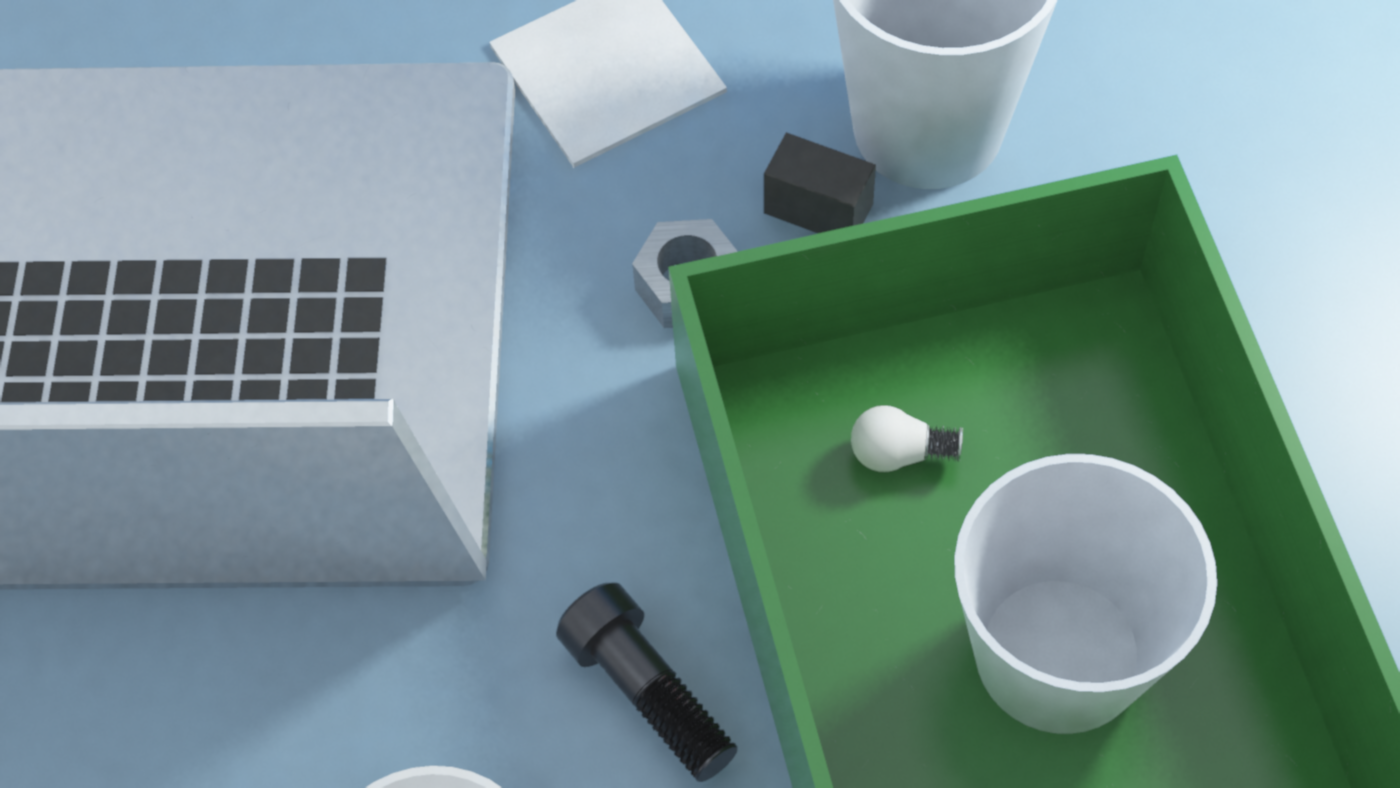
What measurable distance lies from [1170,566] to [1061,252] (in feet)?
0.49

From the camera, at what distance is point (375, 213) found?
91.2 centimetres

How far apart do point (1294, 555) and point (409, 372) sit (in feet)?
1.14

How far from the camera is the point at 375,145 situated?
929 mm

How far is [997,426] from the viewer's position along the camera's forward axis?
0.87 metres

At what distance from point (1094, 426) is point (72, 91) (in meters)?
0.46

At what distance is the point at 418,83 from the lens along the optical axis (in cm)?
94.4

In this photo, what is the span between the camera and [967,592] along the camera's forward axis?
74.9 centimetres

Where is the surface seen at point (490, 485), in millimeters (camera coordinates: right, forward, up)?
(-81, 852, -35)

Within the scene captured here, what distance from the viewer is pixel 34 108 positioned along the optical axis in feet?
3.10

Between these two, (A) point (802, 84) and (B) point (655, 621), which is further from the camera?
(A) point (802, 84)

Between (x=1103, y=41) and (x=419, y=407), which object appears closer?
(x=419, y=407)

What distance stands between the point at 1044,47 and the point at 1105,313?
0.14 meters

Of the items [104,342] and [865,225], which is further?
[104,342]

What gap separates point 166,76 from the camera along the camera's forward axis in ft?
3.12

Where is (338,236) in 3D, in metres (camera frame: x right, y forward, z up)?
(-0.149, 0.907, 0.065)

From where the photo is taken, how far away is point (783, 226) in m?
0.92
